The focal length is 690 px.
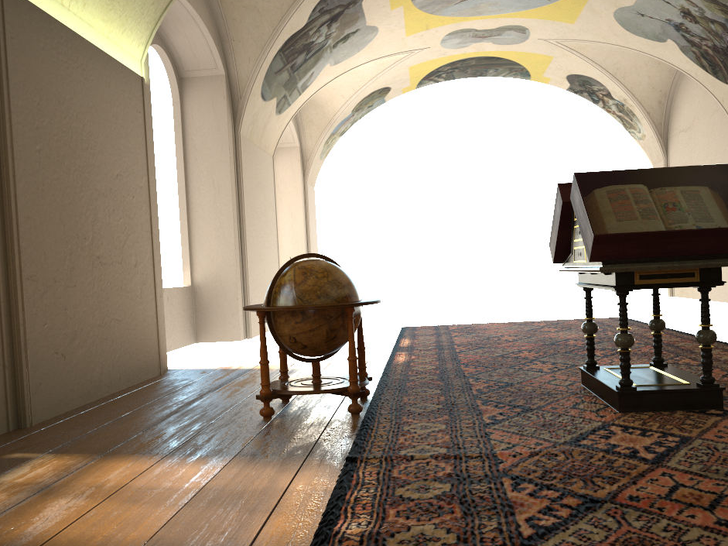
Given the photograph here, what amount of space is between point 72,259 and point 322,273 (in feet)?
9.40

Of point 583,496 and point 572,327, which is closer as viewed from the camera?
point 583,496

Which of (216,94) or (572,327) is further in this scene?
(216,94)

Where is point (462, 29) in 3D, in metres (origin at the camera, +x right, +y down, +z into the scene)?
(2.58, -6.39, 18.17)

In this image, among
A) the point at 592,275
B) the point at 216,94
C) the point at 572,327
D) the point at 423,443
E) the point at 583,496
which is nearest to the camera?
the point at 583,496

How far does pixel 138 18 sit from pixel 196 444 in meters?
6.05

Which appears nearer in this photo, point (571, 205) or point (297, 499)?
point (297, 499)

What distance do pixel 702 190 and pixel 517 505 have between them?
324 cm

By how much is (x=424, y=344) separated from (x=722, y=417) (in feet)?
20.5

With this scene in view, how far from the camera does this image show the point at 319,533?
3192mm

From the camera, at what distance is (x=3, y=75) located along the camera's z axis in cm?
620

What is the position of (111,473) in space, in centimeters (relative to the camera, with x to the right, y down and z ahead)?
(-166, 132, 452)

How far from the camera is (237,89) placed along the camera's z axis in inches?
545

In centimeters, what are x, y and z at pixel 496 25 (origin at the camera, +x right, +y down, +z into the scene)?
(347, -646, 1812)

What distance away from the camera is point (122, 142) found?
28.1ft

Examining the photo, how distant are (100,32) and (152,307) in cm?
342

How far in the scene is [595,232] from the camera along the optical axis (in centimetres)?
512

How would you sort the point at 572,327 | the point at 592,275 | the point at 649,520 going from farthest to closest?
the point at 572,327 > the point at 592,275 > the point at 649,520

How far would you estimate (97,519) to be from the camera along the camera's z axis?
12.0 ft

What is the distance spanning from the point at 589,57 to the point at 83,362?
1680 centimetres

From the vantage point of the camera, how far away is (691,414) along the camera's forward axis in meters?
5.18

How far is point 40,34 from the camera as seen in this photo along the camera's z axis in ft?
22.5

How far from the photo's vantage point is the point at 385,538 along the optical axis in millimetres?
3078
